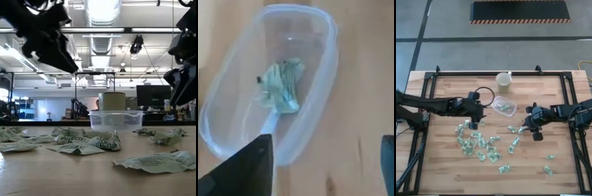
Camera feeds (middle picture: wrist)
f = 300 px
Check whether the distance from the camera to the spot at (x=287, y=32) exceeds 20 inches.
(A) No
(B) Yes
(A) No
Is the packet at pixel (x=282, y=85) less than 5 inches from the camera?
(A) No
(B) Yes
(A) No
Identify whichever of the spot at (x=393, y=179) and the spot at (x=274, y=106) lies farther from the camera.
(A) the spot at (x=274, y=106)
(B) the spot at (x=393, y=179)
(A) the spot at (x=274, y=106)
Seen from the camera, which is farther off, the spot at (x=252, y=156) or the spot at (x=208, y=34)?
(A) the spot at (x=252, y=156)
(B) the spot at (x=208, y=34)
(B) the spot at (x=208, y=34)
From this vantage point, how far off is the spot at (x=348, y=63)?
(A) 34.0 inches
(B) 11.0 inches
(C) 6.3 inches
(D) 19.4 inches
(B) 11.0 inches
quick q: the spot at (x=206, y=124) under 20 inches from the cam?
(A) Yes
(B) No
(A) Yes
